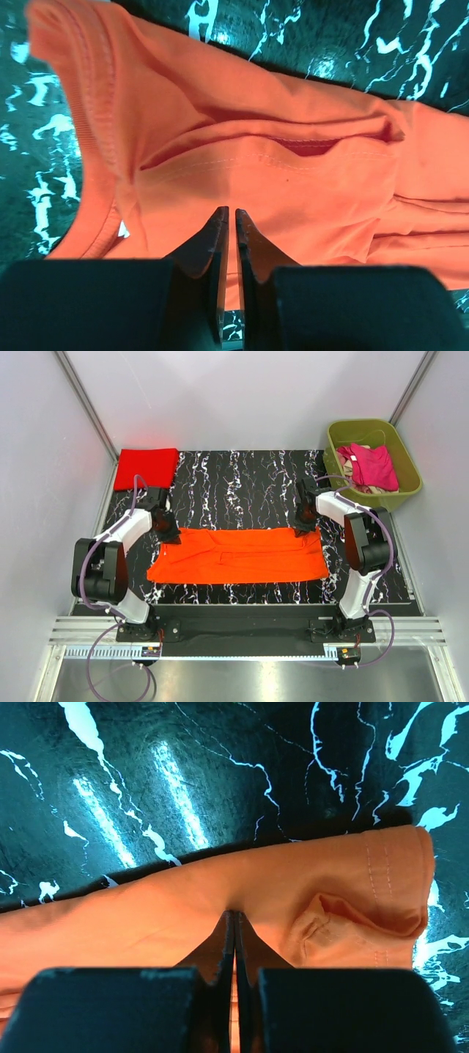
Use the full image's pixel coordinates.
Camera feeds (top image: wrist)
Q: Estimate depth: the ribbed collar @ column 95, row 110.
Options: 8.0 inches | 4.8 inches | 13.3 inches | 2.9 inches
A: 4.8 inches
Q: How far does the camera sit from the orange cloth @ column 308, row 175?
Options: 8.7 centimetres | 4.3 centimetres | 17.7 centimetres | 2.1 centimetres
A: 17.7 centimetres
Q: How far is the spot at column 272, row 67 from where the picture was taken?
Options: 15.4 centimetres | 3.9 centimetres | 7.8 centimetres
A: 15.4 centimetres
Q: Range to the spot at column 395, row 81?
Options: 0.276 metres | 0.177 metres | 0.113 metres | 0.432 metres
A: 0.177 metres
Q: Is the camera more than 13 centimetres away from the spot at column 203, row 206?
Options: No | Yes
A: Yes
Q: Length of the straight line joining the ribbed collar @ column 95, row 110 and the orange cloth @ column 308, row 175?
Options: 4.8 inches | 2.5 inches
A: 4.8 inches
